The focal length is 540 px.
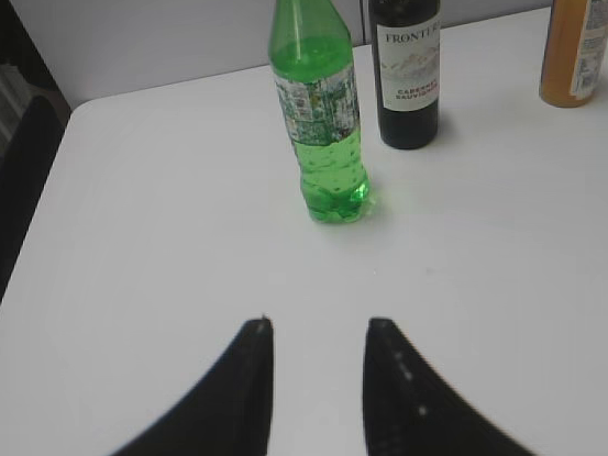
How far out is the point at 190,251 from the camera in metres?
0.51

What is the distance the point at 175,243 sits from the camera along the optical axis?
51.9 centimetres

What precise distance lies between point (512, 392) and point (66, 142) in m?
0.57

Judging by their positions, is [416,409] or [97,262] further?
[97,262]

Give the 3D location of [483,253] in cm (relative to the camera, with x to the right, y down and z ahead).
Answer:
(15.1, 2.1, 45.6)

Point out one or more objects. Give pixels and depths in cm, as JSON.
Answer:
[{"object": "orange juice bottle", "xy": [579, 34], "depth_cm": 51.1}, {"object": "sprite", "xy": [321, 111], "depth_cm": 40.3}, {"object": "dark wine bottle", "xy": [407, 62], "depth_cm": 47.3}]

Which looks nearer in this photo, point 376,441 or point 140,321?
point 376,441

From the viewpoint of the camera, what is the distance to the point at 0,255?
697mm

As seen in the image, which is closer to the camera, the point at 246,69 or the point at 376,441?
the point at 376,441

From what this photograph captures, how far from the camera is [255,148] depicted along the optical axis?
0.60 meters

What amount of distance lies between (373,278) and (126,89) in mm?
477

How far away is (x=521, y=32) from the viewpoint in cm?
68.7

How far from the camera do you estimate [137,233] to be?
53.6 cm

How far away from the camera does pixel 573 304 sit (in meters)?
0.41

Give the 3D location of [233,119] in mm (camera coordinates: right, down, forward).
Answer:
(-85, -132, 650)

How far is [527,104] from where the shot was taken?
585 mm

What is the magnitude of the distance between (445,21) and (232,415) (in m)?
0.73

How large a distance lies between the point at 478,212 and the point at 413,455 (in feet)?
1.44
